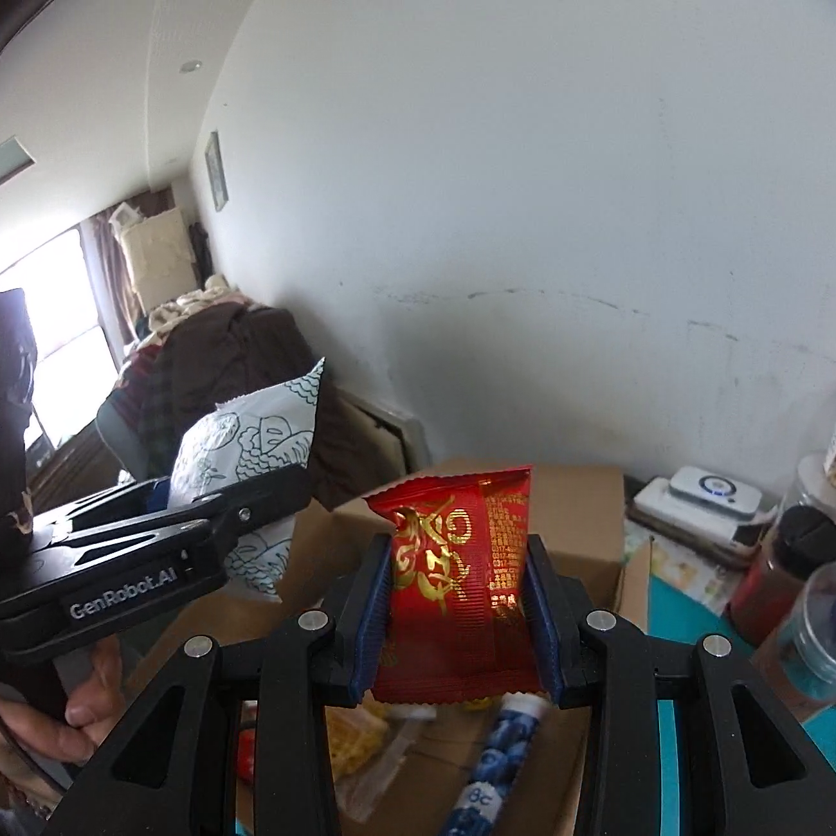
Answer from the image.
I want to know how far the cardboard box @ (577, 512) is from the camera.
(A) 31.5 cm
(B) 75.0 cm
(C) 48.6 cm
A
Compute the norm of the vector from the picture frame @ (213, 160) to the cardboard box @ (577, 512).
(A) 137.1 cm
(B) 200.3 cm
B
